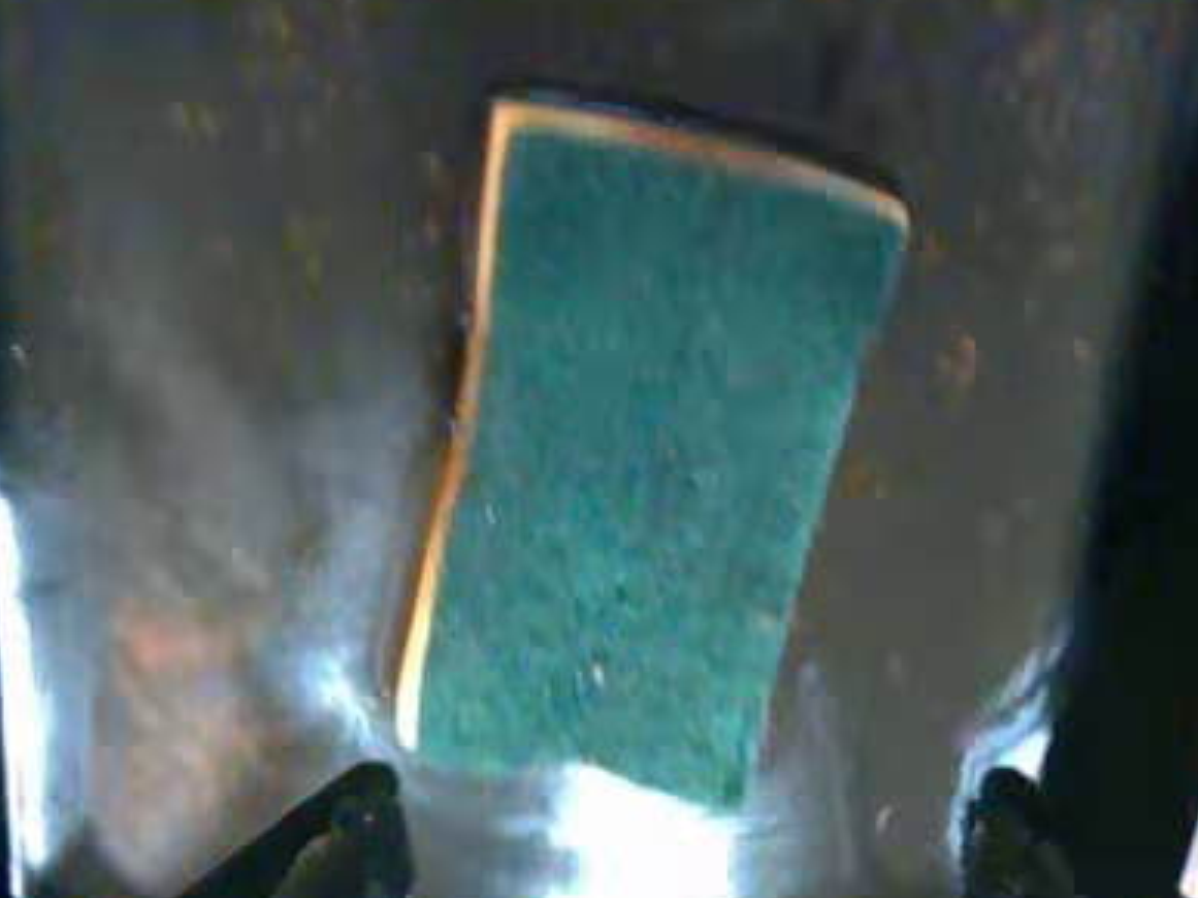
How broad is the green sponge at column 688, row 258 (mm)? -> ~48 millimetres
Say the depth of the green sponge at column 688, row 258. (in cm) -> ~12.4 centimetres
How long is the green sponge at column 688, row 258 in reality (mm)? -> ~86 millimetres
